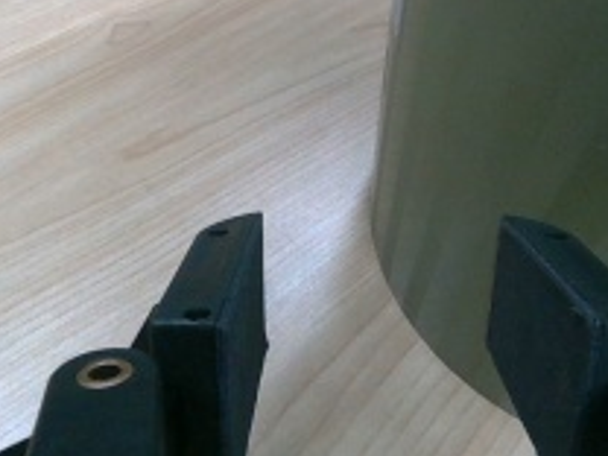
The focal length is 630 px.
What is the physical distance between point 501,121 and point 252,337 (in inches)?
2.51

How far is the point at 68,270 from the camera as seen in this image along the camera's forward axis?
19.9cm

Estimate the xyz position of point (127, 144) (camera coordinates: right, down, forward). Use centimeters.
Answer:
(-6.4, -3.0, 23.1)

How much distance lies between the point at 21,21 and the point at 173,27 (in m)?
0.062

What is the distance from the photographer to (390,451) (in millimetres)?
174

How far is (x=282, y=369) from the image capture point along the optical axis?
7.31 inches

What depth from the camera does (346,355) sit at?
0.623 feet

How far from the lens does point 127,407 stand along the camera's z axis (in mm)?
65

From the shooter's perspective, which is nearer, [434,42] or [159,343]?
[159,343]

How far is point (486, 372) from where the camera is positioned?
17.8cm

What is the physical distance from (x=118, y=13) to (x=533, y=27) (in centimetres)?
21.0

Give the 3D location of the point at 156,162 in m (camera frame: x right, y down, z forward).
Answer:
(-0.052, -0.023, 0.228)

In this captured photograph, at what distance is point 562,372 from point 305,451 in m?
0.107

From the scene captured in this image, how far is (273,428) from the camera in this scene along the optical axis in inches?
6.91

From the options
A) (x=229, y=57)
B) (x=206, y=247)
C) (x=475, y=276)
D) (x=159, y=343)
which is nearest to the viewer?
(x=159, y=343)

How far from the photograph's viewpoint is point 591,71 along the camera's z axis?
0.106 m

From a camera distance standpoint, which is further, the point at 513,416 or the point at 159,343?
the point at 513,416

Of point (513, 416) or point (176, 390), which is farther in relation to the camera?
point (513, 416)

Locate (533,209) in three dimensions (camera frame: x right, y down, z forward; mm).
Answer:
(44, -4, 119)

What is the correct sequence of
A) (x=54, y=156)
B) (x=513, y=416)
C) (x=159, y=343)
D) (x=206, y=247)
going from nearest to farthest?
(x=159, y=343)
(x=206, y=247)
(x=513, y=416)
(x=54, y=156)

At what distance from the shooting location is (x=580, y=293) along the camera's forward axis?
3.08 inches

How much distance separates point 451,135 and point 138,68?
0.157m

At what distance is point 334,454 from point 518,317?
0.311 ft
